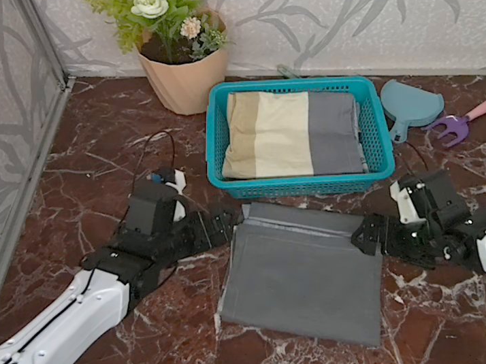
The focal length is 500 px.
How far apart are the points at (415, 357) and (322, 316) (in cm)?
16.4
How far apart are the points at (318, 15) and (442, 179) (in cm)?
55.3
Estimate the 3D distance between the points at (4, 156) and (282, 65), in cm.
65.6
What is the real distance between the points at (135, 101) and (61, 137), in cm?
18.1
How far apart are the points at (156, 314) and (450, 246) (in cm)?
51.3
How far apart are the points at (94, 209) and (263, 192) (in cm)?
34.1
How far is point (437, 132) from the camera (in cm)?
112.6
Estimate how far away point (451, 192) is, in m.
0.719
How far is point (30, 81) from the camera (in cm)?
114.8
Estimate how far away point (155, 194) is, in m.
0.683
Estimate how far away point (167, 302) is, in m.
0.882
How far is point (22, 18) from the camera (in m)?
1.099
